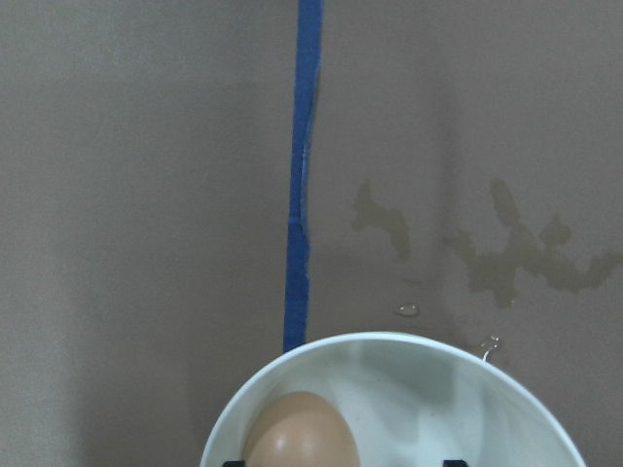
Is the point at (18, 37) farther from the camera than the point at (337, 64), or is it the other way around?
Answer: the point at (18, 37)
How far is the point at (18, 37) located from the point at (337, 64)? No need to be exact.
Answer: 15 cm
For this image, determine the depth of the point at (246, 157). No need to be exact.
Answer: 19 cm
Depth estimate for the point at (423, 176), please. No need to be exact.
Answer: 17 cm
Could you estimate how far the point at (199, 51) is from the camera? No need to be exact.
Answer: 19 cm
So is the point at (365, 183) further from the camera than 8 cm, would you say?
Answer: yes
